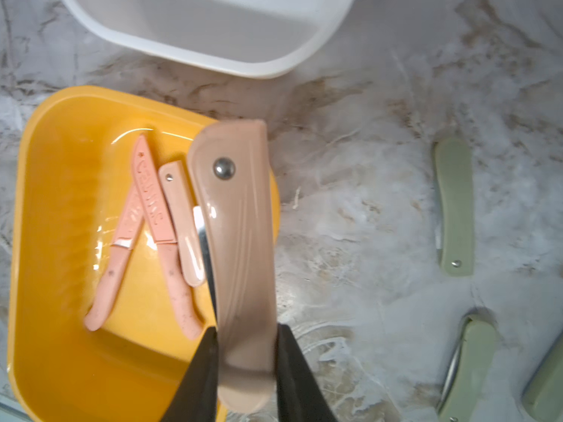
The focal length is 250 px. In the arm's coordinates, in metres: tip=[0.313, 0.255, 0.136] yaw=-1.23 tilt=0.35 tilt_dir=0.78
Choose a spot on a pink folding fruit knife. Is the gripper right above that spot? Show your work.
Pink folding fruit knife: at (235, 226)
Where the gripper would land: (250, 340)
Offset right in the picture ≈ -0.002 m
Offset up in the picture ≈ 0.045 m
Picture right, in the arm's axes = (cos(yaw), sin(yaw)) = (cos(-1.23), sin(-1.23)) = (0.334, -0.942)
Picture up, in the arm's axes = (-sin(yaw), cos(yaw)) = (0.942, 0.334)
Move = offset right × picture right + offset up × picture up = -0.002 × (0.334, -0.942) + 0.045 × (0.942, 0.334) = (0.042, 0.017) m
Goal = tip + move = (0.313, 0.255) + (0.042, 0.017) = (0.355, 0.272) m
Distance to move = √(0.042² + 0.017²) = 0.045 m
Lined up (within 0.02 m)? 0.045 ≥ 0.02, so no
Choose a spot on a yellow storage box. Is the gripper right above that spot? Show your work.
Yellow storage box: at (57, 244)
Where the gripper would land: (250, 340)
Offset right in the picture ≈ -0.164 m
Offset up in the picture ≈ -0.001 m
Picture right, in the arm's axes = (cos(yaw), sin(yaw)) = (cos(-1.23), sin(-1.23)) = (0.334, -0.942)
Picture up, in the arm's axes = (-sin(yaw), cos(yaw)) = (0.942, 0.334)
Move = offset right × picture right + offset up × picture up = -0.164 × (0.334, -0.942) + (-0.001) × (0.942, 0.334) = (-0.056, 0.154) m
Goal = tip + move = (0.313, 0.255) + (-0.056, 0.154) = (0.257, 0.409) m
Distance to move = √((-0.056)² + 0.154²) = 0.164 m
Lined up (within 0.02 m)? 0.164 ≥ 0.02, so no
